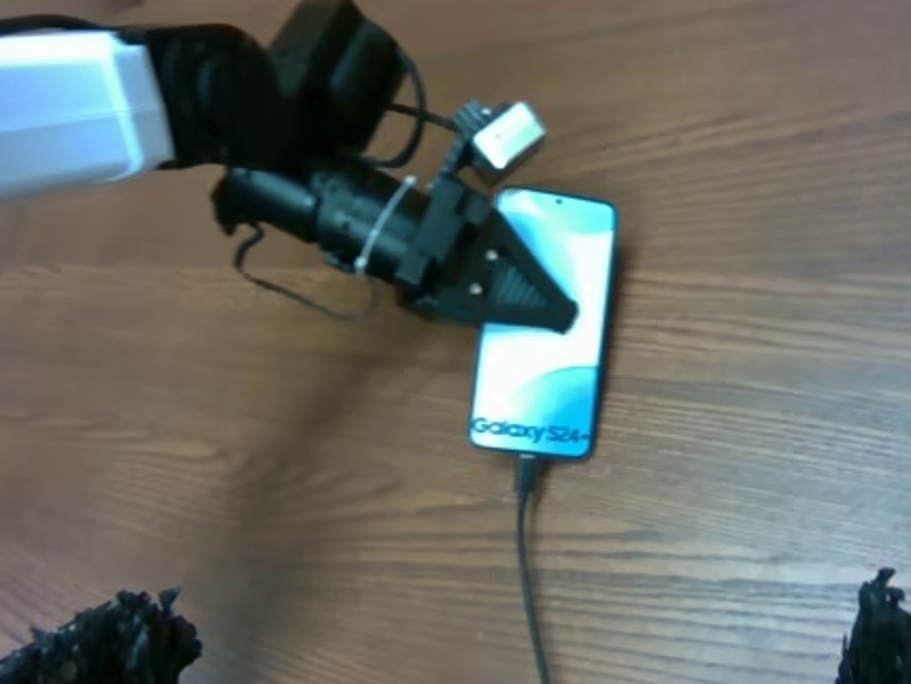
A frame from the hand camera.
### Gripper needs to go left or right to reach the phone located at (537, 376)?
right

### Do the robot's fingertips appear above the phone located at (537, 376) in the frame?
no

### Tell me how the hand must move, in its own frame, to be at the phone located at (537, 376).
1.1 cm right; 9.7 cm down; 30.5 cm forward

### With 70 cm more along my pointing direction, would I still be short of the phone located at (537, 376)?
no

